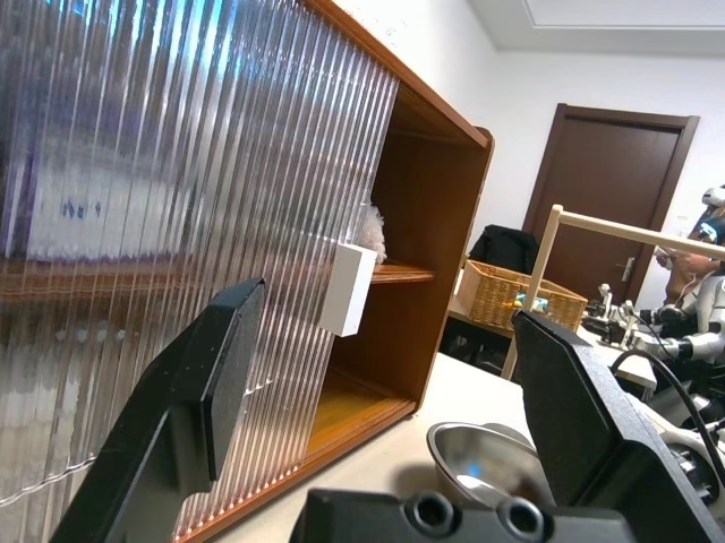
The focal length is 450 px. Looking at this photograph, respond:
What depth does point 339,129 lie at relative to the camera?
10.27 inches

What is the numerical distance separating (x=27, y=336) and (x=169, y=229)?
65mm

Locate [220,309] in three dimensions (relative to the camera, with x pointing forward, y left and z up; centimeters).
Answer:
(9.0, 2.9, -0.7)

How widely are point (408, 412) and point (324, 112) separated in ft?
1.152

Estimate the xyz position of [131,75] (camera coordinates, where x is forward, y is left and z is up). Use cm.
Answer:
(15.9, 8.3, 7.2)

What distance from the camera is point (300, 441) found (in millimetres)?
321

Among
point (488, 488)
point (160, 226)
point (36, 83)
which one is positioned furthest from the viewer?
point (488, 488)

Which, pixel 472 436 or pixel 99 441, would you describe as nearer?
pixel 99 441

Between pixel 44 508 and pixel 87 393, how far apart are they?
4.9cm

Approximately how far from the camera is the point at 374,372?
0.529 meters

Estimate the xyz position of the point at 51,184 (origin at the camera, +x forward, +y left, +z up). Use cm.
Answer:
(14.9, 10.4, 3.0)

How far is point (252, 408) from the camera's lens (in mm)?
267

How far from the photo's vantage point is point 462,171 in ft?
1.513

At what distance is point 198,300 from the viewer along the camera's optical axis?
0.212 metres

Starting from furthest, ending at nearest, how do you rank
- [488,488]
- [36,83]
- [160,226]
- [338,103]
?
1. [488,488]
2. [338,103]
3. [160,226]
4. [36,83]

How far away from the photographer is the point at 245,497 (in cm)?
28.6

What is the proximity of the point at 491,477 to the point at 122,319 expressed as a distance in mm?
358

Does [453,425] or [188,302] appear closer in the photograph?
[188,302]

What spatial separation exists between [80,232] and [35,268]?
0.019 meters

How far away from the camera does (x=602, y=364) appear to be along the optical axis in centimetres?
8.5

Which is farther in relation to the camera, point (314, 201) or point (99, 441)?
point (314, 201)

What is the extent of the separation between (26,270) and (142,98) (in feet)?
0.242

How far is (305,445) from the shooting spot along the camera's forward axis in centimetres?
32.7
